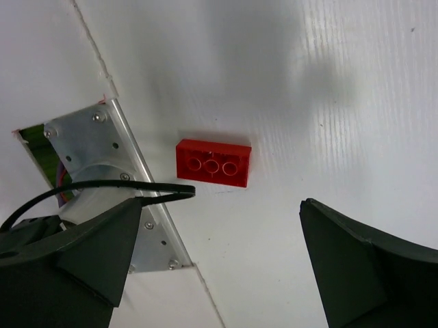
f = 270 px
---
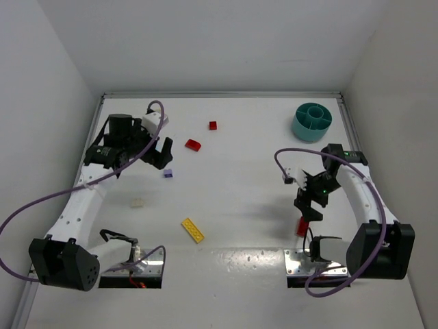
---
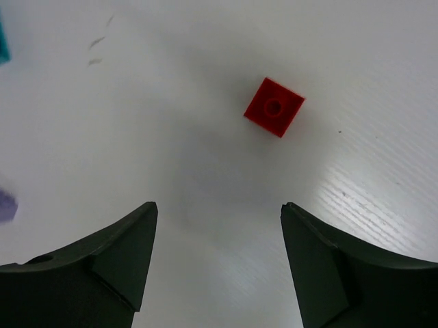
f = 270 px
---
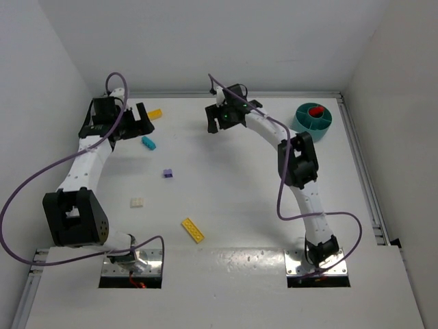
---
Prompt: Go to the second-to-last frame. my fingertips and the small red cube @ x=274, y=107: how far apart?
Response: About 8.8 centimetres straight-line.

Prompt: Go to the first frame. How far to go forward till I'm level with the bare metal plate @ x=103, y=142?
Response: Roughly 8.9 centimetres.

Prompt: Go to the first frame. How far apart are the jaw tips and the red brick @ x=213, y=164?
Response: That's about 8.9 centimetres.

